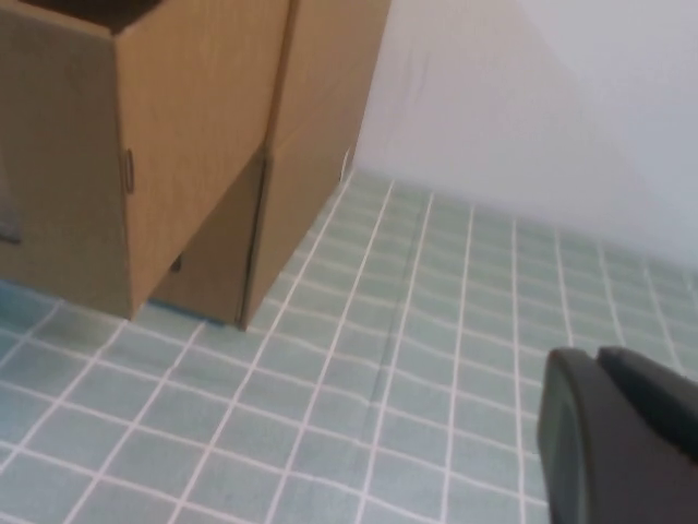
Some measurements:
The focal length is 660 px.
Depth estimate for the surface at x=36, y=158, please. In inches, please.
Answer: 9.2 inches from the camera.
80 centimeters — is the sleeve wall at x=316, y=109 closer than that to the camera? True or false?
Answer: True.
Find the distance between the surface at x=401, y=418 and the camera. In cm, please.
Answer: I'd estimate 44.2 centimeters.
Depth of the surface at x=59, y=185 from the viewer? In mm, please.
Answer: 238 millimeters or so.
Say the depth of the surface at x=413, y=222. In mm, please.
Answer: It's roughly 681 millimeters from the lens.
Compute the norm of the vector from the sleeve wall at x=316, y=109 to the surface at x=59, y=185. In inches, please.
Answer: I get 10.8 inches.
